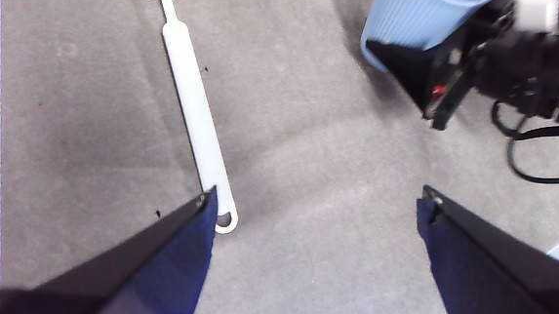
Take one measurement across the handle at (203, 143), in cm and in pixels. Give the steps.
Physical size: about 16.8 cm
Opposite edges: (172, 21), (227, 232)
Apparent size = sqrt((227 - 172)^2 + (232 - 21)^2) = 218 px
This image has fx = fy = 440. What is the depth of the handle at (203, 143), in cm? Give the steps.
Distance from the camera = focal length * physical size / apparent size = 440 * 16.8 / 218 = 33.9 cm
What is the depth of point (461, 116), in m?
0.451
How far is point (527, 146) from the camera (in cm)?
46.7
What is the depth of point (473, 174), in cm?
42.5
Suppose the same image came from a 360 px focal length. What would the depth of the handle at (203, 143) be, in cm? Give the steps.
Distance from the camera = focal length * physical size / apparent size = 360 * 16.8 / 218 = 27.7 cm
